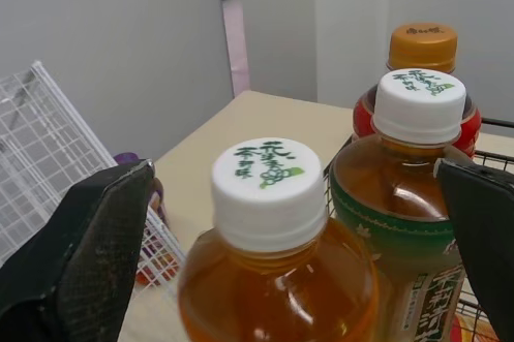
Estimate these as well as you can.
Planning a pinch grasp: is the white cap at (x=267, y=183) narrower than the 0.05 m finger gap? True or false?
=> true
